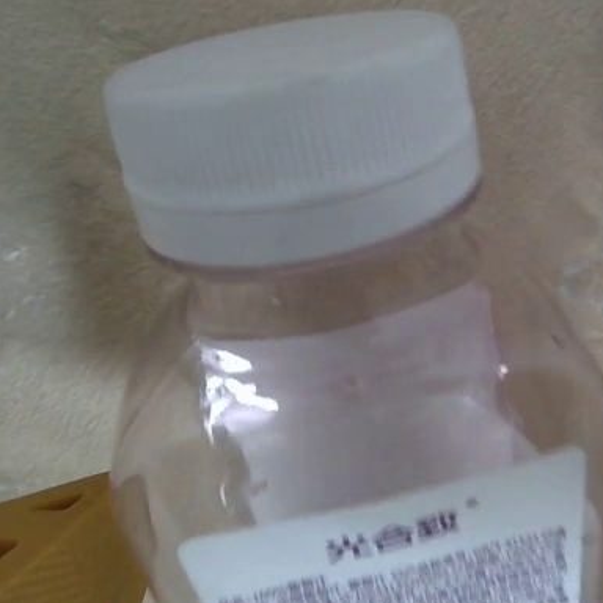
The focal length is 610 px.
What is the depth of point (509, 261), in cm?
11.2
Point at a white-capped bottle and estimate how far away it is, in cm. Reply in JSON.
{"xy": [363, 457], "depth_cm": 7.4}
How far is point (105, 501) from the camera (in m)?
0.08
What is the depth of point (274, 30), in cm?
8.3
